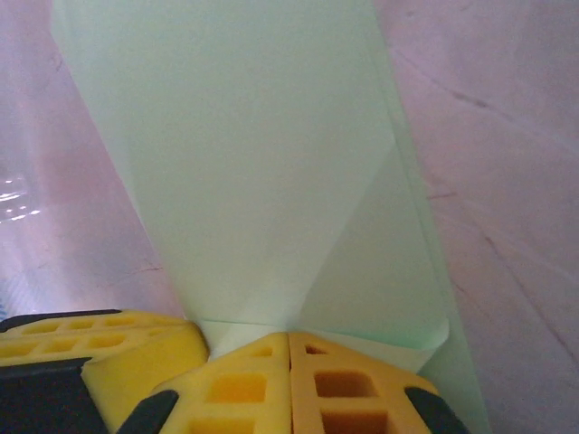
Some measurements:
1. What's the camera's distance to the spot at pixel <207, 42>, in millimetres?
About 77 millimetres.
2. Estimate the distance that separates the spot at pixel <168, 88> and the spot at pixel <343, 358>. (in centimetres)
About 7.8 centimetres.
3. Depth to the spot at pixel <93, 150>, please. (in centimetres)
About 13.3 centimetres.
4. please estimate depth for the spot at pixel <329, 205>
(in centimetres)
About 7.1 centimetres.
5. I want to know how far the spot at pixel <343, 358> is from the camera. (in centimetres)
About 7.4 centimetres.
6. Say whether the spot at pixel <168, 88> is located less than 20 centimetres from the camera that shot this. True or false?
True.
